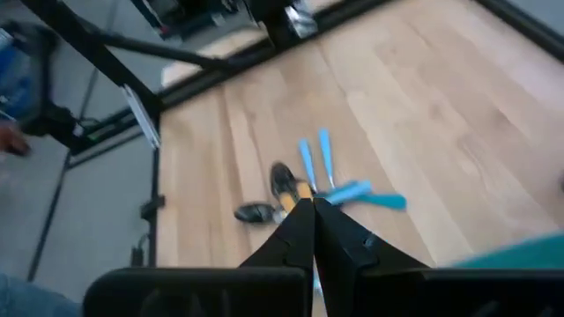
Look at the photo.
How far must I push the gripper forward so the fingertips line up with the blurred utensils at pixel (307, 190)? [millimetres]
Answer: 304
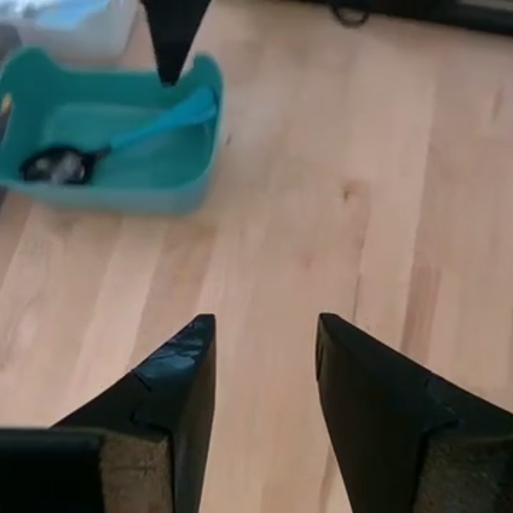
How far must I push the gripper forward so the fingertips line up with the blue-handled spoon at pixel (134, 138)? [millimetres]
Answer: 372
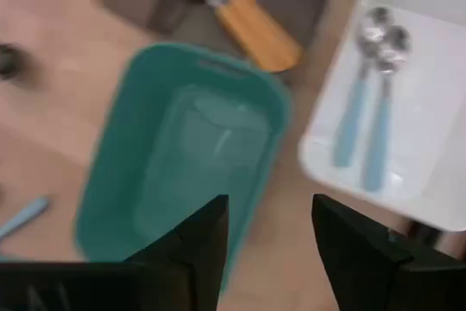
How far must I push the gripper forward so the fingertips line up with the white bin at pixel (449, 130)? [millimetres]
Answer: 163
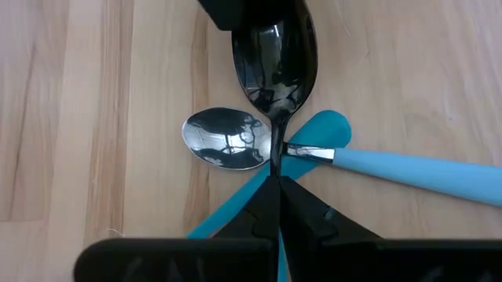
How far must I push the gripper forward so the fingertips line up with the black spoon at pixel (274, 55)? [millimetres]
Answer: 25
